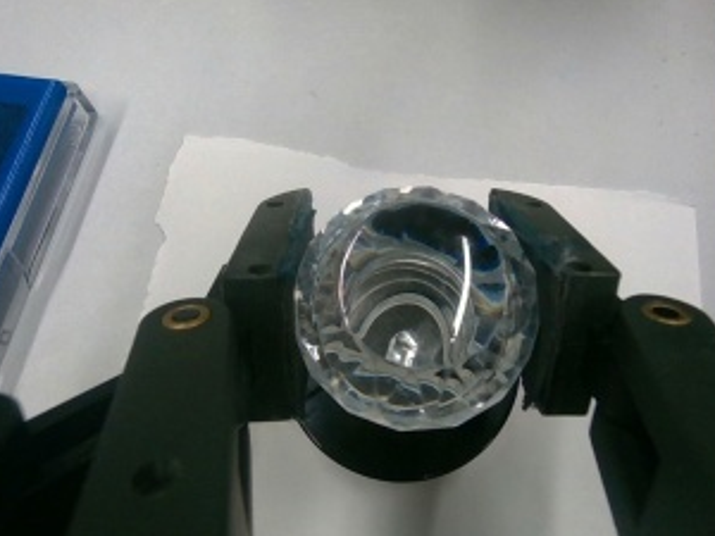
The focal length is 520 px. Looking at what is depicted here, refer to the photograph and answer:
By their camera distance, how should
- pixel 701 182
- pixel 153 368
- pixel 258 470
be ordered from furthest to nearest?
pixel 701 182
pixel 258 470
pixel 153 368

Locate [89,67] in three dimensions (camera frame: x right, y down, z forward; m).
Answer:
(-0.085, -0.063, 0.165)

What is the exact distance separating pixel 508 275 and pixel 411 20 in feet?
0.362

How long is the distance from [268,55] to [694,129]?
0.431 feet

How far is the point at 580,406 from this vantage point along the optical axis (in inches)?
3.48

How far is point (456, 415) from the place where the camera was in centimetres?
8.3

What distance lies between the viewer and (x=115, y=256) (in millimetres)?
142

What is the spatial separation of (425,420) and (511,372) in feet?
0.054

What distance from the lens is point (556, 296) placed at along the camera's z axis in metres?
0.081

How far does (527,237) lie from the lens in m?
0.095

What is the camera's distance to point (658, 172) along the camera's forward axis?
14.4 centimetres

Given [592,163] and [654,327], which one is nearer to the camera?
[654,327]

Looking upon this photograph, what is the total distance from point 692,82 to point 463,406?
13.7cm

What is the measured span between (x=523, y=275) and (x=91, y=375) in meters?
0.107

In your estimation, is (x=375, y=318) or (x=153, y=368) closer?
(x=153, y=368)

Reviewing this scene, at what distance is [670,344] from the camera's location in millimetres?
69

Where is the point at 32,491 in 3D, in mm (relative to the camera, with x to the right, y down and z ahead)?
(-39, 27, 63)

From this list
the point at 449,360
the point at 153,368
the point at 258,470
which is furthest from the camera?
the point at 258,470

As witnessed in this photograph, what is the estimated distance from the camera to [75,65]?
165mm

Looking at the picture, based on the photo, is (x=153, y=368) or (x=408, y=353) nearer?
(x=153, y=368)

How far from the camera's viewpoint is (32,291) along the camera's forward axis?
0.455ft

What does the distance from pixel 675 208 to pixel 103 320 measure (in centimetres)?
15.7

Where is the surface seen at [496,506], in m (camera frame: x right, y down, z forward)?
(0.032, 0.055, 0.116)
